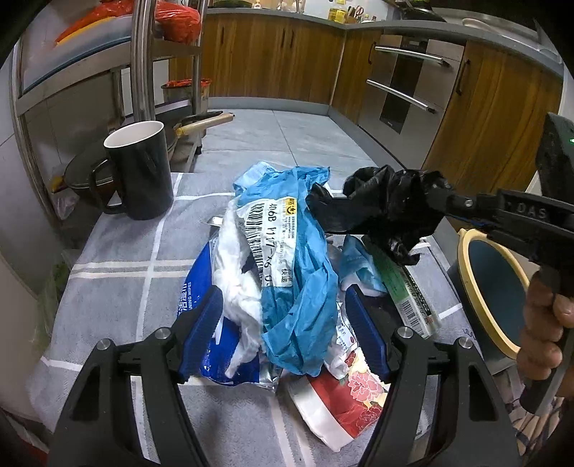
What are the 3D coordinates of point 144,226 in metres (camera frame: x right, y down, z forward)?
(-0.184, -0.012, 0.247)

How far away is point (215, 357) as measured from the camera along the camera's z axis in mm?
132

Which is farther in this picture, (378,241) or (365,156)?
(365,156)

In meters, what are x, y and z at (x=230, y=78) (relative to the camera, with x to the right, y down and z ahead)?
(-0.379, -1.098, 1.227)

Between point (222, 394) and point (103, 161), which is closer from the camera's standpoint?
point (222, 394)

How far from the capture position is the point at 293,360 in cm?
11.6

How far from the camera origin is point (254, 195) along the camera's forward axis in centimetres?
19.6

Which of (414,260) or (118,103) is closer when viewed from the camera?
(414,260)

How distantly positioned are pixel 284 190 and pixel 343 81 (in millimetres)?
1532

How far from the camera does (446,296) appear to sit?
232 millimetres

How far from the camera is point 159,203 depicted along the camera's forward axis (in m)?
0.256

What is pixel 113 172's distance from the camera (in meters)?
0.196

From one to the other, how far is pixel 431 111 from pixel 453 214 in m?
0.760

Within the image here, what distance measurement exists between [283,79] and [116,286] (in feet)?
5.335

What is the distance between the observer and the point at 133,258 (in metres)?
0.212

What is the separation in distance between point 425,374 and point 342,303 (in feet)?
0.413

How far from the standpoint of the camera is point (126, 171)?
0.199 m

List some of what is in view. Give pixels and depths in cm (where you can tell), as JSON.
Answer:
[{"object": "green box", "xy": [405, 291], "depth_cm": 16.6}, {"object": "grey checked cloth", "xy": [118, 252], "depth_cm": 21.3}, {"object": "red flowered wrapper", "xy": [344, 395], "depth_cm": 12.4}, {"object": "steel shelf rack", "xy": [144, 61]}, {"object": "blue plastic bag", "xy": [298, 287], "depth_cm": 13.5}, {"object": "blue wipes pack", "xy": [196, 298]}]
